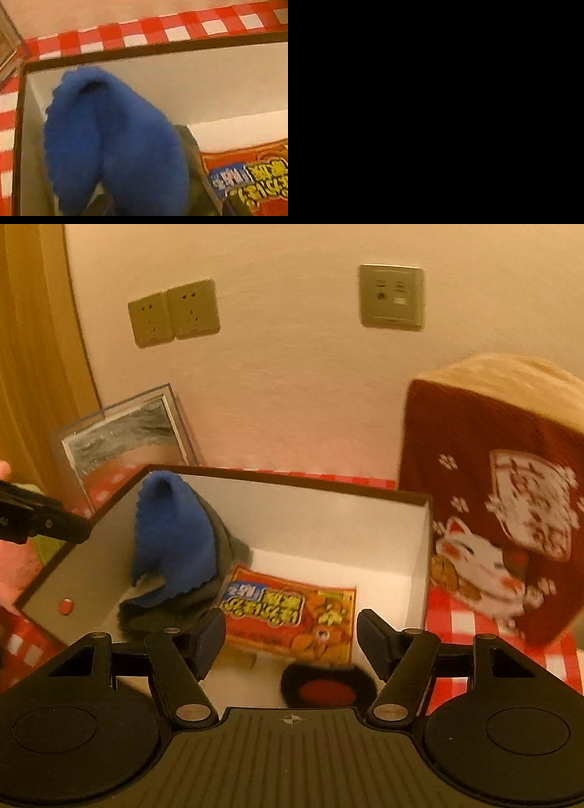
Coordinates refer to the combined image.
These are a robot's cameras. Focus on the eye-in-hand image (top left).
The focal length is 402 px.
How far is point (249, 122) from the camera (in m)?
0.423
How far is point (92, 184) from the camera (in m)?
0.335
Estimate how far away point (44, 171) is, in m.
0.324
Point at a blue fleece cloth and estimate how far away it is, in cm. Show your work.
Location: (116, 162)
Endpoints: (59, 209), (161, 112)
Span in the image = √((161 − 59)² + (209 − 112)²) = 141 px
Physical span ≈ 12.0 cm
Depth = focal length × physical span ÷ span in the image = 402 × 12.0 ÷ 141 = 34.2 cm
